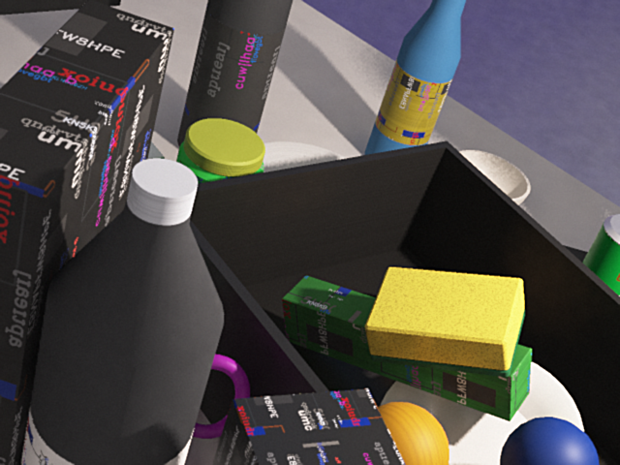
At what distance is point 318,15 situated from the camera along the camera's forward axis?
1413 mm

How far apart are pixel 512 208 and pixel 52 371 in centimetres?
50.1

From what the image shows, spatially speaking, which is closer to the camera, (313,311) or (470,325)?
(470,325)

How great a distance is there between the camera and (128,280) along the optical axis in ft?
1.660

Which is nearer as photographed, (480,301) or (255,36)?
(480,301)

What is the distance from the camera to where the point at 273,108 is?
1197mm

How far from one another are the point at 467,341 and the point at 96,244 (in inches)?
12.66

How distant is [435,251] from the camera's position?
1017 mm

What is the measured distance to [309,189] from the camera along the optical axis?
2.977 feet

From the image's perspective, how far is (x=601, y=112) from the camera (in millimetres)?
3168

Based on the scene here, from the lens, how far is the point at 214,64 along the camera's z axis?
1016 millimetres

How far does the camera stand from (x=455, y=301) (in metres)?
0.781

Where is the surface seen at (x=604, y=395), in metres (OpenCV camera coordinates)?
(0.237, 0.132, 0.885)

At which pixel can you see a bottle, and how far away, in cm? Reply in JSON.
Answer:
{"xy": [128, 335], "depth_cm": 50.9}

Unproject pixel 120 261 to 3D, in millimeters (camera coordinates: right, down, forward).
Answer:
(-87, 13, 506)

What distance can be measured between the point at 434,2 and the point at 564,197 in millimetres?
284

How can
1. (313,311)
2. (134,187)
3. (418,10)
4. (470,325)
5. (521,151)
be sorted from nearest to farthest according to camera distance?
(134,187)
(470,325)
(313,311)
(521,151)
(418,10)

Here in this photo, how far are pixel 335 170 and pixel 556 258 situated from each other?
19.5 centimetres
